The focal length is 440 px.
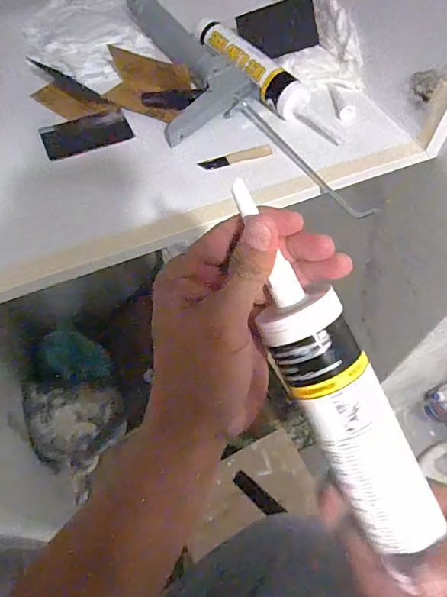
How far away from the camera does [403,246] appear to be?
30.01 inches

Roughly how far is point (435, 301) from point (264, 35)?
50.5 centimetres

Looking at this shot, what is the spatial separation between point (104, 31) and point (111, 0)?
8.1cm

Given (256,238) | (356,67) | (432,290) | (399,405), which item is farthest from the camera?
(399,405)

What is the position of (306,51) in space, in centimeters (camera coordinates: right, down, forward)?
(12.8, -38.3, 68.0)

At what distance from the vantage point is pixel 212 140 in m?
0.587

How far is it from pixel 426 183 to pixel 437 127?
0.401 feet

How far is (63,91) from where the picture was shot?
0.635 m

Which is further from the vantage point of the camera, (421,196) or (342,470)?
(421,196)

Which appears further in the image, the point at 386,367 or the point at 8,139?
the point at 386,367

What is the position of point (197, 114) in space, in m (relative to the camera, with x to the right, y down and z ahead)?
(-0.035, -0.252, 0.602)

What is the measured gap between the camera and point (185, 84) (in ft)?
2.016

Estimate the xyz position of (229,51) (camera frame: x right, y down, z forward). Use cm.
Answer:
(0.9, -35.5, 62.9)

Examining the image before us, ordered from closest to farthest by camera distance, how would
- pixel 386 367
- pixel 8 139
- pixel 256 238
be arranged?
pixel 256 238 < pixel 8 139 < pixel 386 367

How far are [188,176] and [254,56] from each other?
0.212 metres

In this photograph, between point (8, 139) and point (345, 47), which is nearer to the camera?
point (8, 139)

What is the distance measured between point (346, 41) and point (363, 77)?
59 millimetres

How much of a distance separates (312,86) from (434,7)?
0.188 m

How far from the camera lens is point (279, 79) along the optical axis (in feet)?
1.994

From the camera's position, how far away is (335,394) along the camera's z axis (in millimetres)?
240

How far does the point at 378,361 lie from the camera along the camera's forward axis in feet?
3.292

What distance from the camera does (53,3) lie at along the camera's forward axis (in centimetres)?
74.1

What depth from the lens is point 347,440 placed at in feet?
0.805
